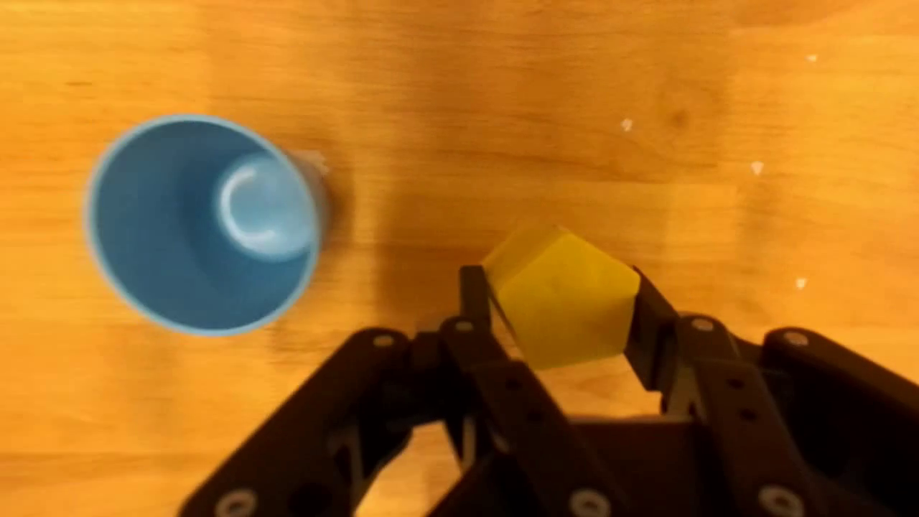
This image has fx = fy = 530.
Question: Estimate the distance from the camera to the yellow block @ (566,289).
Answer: 6.0 inches.

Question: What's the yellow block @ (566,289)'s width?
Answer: 1.6 inches.

